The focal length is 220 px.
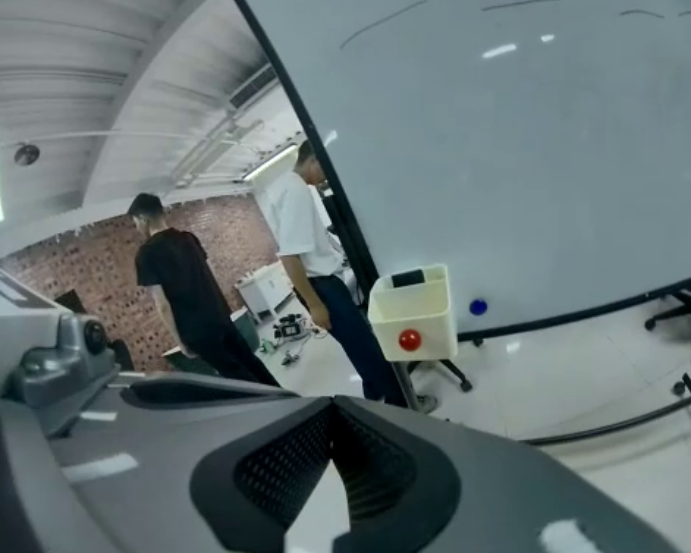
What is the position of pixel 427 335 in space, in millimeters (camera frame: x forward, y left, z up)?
(289, -113, -79)

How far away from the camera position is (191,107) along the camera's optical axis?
1418 mm

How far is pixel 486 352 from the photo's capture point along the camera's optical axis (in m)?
1.243

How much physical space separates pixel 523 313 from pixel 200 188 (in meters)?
3.513

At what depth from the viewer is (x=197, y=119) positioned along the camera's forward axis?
1.603 metres

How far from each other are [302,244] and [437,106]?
2.070ft

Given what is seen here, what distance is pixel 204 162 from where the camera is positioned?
2.183 metres

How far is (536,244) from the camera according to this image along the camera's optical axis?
0.287 meters

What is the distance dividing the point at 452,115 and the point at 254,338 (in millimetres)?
2622

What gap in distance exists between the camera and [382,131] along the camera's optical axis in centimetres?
30.3

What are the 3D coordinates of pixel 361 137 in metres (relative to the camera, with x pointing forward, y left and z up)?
(0.316, -0.027, 0.216)

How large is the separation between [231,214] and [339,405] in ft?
11.656

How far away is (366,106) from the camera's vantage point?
0.962 feet

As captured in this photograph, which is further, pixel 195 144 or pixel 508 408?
pixel 195 144

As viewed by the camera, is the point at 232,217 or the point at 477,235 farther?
the point at 232,217

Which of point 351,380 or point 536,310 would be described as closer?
point 536,310

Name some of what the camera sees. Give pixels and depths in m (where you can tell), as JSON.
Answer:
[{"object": "box", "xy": [414, 317]}, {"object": "eraser", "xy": [411, 276], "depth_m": 0.368}]

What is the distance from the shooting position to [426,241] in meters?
0.352
